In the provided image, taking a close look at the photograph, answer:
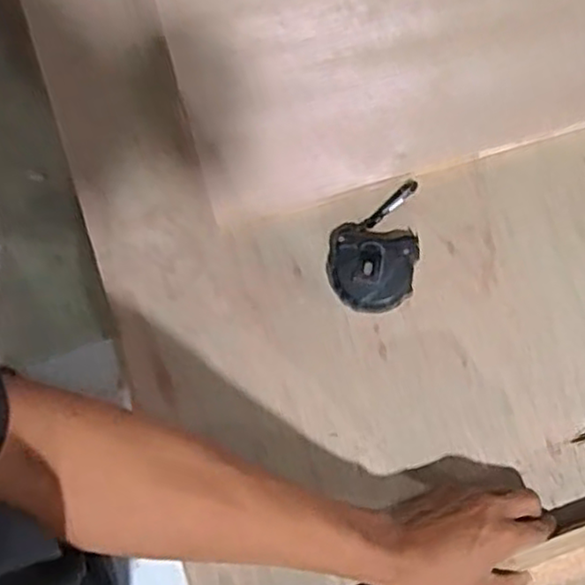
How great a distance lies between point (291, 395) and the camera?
0.61m

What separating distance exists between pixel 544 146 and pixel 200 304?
1.126 feet

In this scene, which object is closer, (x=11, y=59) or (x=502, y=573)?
(x=502, y=573)

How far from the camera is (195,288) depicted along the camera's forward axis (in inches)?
25.82

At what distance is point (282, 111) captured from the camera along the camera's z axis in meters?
0.65

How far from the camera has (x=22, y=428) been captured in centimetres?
35.9

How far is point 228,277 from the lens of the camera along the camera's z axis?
2.111 feet

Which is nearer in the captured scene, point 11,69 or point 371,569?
point 371,569

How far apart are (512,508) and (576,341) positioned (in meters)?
0.17

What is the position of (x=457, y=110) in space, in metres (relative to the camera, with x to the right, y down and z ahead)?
(0.151, -0.164, 0.615)

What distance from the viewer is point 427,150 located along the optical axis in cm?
61.9

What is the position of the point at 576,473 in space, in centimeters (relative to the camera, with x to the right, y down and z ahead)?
(24.2, 15.5, 55.9)

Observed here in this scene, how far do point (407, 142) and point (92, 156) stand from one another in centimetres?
28.4

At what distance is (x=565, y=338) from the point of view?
583mm

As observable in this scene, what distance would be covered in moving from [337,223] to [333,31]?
0.599 ft

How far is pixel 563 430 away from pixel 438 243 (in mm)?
197

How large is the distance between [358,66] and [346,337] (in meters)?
0.25

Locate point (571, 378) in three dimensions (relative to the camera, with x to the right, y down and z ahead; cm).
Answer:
(24.5, 7.5, 57.6)

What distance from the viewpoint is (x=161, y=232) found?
660 millimetres

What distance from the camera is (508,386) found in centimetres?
58.5

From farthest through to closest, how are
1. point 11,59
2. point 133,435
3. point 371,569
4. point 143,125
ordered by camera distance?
point 11,59, point 143,125, point 371,569, point 133,435

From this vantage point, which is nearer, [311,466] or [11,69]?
[311,466]

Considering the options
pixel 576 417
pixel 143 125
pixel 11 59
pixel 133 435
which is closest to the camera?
pixel 133 435
